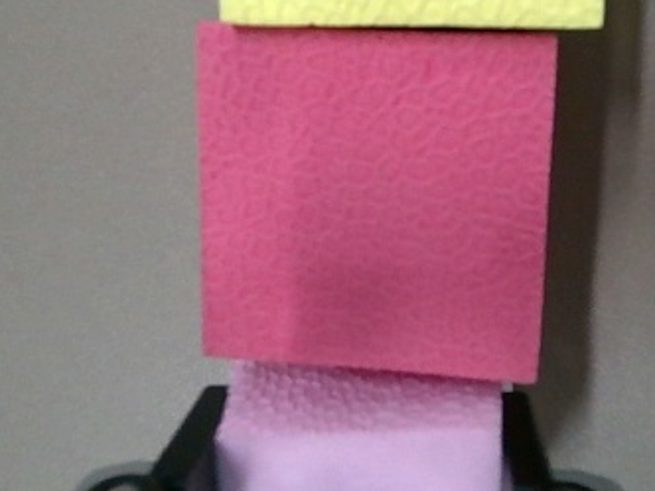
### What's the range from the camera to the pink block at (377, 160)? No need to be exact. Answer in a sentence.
The depth is 13 centimeters.

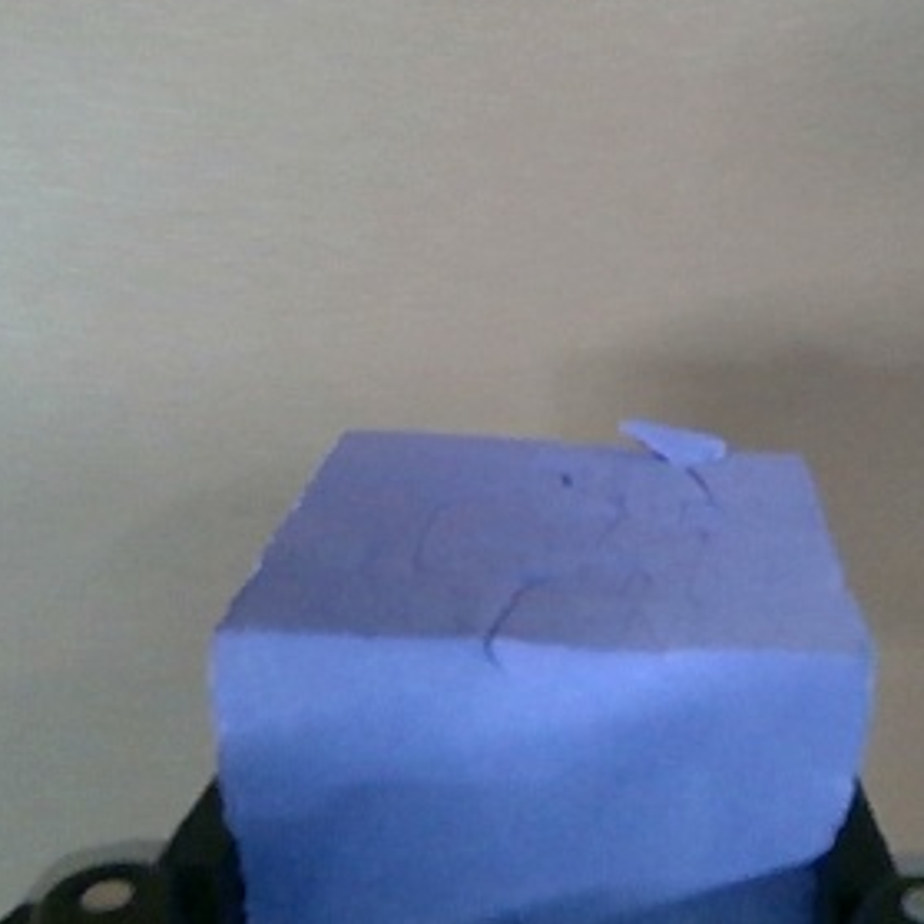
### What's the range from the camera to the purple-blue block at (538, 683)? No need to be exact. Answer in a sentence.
The depth is 12 centimeters.

